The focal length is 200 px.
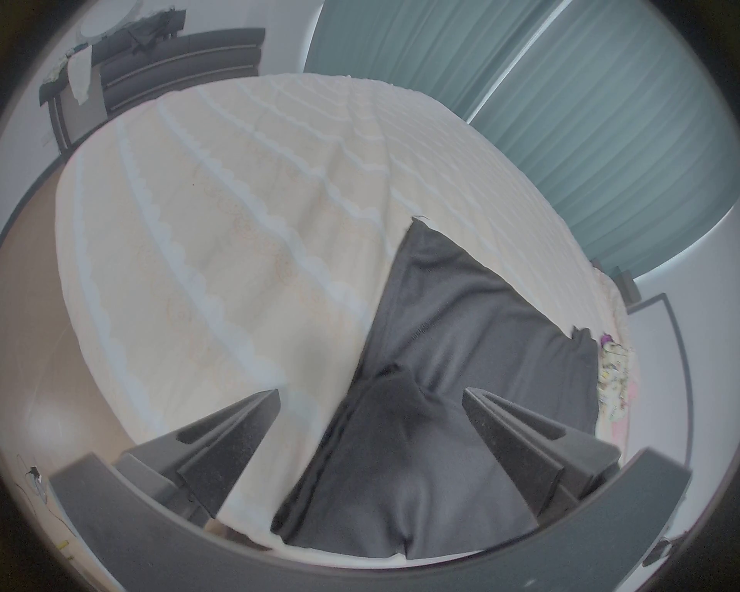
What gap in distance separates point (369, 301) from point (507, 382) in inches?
6.74

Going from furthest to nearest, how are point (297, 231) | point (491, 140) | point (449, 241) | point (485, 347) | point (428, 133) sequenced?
point (491, 140)
point (428, 133)
point (449, 241)
point (485, 347)
point (297, 231)

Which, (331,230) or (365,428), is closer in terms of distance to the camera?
(365,428)

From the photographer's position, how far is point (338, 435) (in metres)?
0.11

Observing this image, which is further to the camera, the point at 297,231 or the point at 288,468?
the point at 297,231

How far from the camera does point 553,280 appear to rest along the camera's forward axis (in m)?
0.36

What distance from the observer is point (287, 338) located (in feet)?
0.41

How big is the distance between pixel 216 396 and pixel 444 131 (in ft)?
2.54

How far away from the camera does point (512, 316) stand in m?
0.22

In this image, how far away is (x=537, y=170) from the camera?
95.9cm

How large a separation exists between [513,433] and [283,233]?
18.1 centimetres

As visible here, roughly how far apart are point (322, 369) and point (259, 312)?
55mm

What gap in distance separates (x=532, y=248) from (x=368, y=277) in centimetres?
43.0

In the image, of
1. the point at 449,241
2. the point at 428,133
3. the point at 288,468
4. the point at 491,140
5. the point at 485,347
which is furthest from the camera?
the point at 491,140

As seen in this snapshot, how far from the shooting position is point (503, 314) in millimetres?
215

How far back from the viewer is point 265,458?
0.09m

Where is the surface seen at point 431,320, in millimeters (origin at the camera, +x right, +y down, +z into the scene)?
(54, 21, 169)

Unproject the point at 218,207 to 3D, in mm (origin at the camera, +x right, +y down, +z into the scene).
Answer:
(-126, -74, 136)

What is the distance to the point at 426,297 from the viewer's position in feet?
0.58

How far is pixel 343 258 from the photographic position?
164 mm

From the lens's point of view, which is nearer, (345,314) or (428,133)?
(345,314)

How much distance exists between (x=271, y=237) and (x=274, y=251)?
1.3 centimetres

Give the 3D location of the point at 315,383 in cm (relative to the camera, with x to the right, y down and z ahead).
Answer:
(-3.4, 5.6, 12.0)
